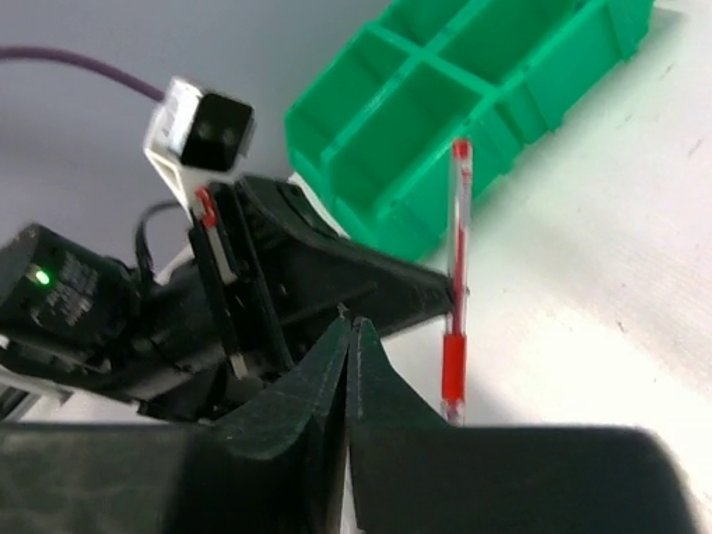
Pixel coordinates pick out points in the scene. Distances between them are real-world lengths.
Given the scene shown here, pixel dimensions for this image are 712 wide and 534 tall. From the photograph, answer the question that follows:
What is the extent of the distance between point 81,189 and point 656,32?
0.621 metres

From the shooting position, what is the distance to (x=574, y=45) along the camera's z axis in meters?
0.437

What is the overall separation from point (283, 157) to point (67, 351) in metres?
0.489

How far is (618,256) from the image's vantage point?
399 mm

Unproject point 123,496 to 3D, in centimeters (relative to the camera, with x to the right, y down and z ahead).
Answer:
(-1.3, 1.3, 3.2)

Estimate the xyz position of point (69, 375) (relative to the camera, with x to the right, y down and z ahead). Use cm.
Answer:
(-17.1, 6.5, 33.1)

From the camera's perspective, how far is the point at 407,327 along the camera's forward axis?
242mm

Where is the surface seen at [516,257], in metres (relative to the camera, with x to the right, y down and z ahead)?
(0.133, -0.008, 0.450)

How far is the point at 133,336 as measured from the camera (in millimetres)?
297

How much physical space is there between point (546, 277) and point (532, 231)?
0.047 metres

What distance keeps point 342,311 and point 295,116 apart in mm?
415

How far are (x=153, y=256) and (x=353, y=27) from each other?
1.282ft

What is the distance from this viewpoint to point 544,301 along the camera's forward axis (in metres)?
0.417

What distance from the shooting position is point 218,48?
0.618 m

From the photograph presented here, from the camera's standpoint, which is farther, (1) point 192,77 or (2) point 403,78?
(1) point 192,77

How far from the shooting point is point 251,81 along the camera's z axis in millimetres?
655

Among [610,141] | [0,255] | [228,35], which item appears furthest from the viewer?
[228,35]

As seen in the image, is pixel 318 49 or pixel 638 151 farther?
pixel 318 49

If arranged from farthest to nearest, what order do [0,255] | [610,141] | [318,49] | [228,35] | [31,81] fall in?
[318,49], [228,35], [31,81], [610,141], [0,255]

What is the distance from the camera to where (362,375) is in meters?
0.102

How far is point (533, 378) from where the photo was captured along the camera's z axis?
1.294ft

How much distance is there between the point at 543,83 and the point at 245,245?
1.024 ft

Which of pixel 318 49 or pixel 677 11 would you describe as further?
pixel 318 49
